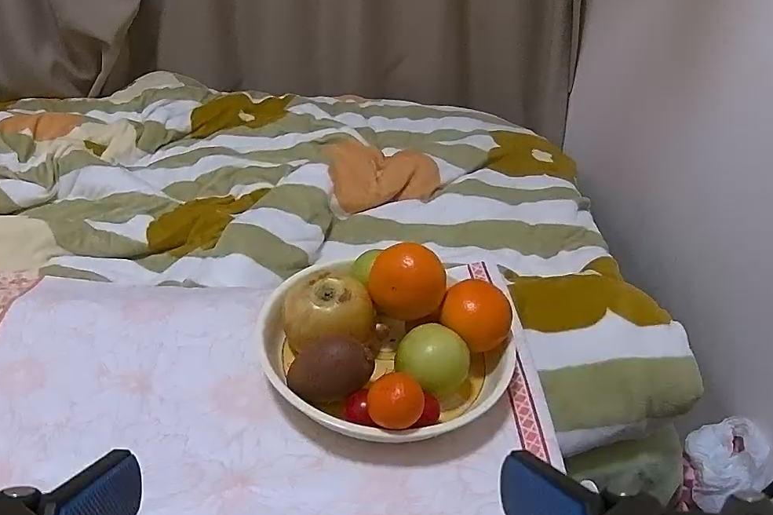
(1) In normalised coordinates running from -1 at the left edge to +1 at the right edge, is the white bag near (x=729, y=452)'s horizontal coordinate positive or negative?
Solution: Positive.
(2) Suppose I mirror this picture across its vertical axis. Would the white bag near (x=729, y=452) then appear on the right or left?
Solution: Left.
